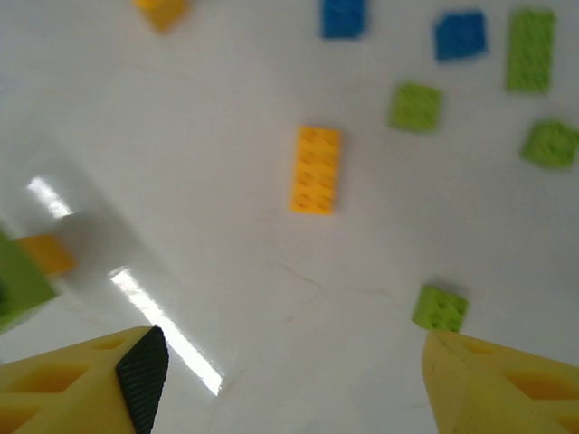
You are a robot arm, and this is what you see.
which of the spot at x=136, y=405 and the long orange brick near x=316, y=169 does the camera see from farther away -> long orange brick near x=316, y=169
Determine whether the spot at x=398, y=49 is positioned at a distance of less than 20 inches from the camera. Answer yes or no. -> yes
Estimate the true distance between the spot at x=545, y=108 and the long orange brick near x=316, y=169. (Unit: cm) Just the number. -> 20
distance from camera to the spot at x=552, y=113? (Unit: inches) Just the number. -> 11
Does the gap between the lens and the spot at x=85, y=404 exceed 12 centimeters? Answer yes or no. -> no
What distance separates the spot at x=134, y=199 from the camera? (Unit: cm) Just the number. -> 27
